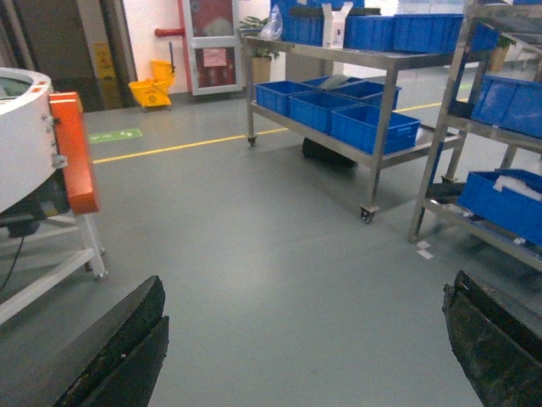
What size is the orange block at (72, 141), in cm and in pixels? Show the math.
True size ~ 42.2 cm
Edges: (63, 92), (86, 213)
Size in pixels = sqrt((86 - 63)**2 + (213 - 92)**2) = 123 px
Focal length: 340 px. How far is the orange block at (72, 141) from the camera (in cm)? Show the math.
Distance = focal length * true size / size in pixels = 340 * 42.2 / 123 = 116.7 cm
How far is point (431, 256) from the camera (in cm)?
169.7
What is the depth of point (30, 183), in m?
1.014
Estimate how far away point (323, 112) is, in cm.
207.5
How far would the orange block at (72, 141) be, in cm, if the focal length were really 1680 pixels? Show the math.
Distance = focal length * true size / size in pixels = 1680 * 42.2 / 123 = 576.4 cm
